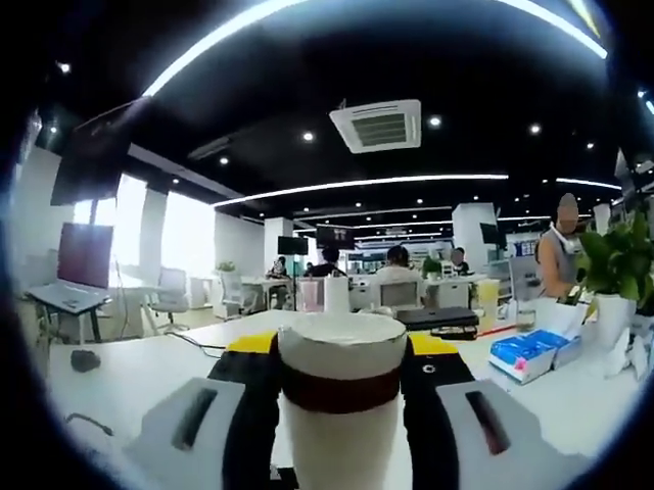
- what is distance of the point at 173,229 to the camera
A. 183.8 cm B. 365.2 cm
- B
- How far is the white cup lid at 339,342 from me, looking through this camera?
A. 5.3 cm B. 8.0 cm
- B
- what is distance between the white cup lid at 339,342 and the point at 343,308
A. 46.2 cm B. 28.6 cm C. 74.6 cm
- C
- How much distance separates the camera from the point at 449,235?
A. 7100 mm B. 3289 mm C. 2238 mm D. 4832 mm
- D
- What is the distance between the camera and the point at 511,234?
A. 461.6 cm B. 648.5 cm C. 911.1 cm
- A
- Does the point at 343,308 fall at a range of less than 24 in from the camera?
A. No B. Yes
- A
